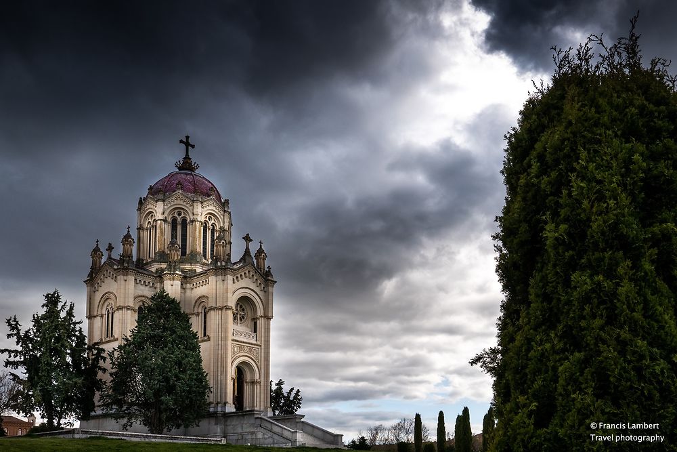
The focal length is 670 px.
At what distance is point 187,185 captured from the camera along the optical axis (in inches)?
1981

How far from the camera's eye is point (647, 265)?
10.2 m

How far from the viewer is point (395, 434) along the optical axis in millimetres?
76938

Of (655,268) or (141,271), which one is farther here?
(141,271)

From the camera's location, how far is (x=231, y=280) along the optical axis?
146 feet

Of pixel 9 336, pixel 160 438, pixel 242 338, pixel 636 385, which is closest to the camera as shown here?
pixel 636 385

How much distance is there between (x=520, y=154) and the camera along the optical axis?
1276 cm

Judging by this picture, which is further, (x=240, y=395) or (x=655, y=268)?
(x=240, y=395)

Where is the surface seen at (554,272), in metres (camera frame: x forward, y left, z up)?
(11.16, -3.58, -0.77)

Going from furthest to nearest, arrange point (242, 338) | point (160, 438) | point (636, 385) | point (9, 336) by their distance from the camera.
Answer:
point (242, 338) > point (9, 336) > point (160, 438) > point (636, 385)

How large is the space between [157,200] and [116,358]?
14985 millimetres

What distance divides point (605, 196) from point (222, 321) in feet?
116

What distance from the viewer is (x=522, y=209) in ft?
39.4

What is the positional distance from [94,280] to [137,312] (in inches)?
178

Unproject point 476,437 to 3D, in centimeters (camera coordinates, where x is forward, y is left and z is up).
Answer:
(6944, -1422, -2180)

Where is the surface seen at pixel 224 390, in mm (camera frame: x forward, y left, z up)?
(42094, 7138, -10294)

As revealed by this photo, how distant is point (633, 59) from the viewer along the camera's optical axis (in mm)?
12562

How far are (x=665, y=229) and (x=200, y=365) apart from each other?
31122 millimetres

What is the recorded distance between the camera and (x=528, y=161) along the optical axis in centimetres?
1238

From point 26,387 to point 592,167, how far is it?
1402 inches

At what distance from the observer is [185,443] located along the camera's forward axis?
29031mm

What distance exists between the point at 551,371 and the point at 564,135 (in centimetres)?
403

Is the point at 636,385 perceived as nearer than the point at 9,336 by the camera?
Yes
